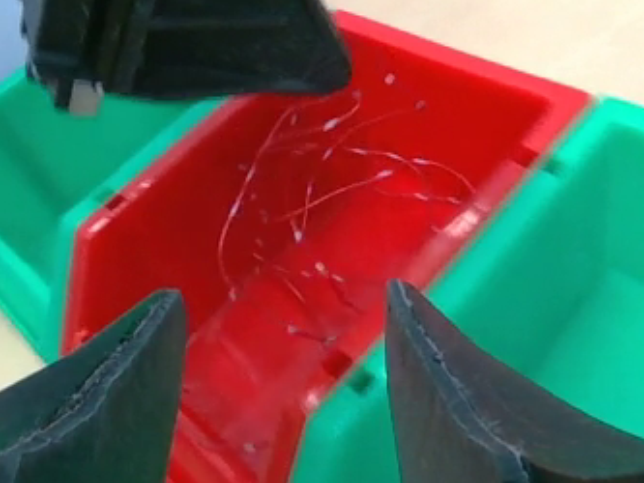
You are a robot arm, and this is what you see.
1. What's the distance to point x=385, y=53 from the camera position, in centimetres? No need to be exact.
29 cm
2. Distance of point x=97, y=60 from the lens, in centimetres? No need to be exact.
18 cm
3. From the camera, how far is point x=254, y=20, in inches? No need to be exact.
8 in
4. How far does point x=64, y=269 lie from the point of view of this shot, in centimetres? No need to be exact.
28 cm
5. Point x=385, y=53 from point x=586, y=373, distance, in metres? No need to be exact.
0.14 m
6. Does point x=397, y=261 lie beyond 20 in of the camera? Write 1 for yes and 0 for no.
0
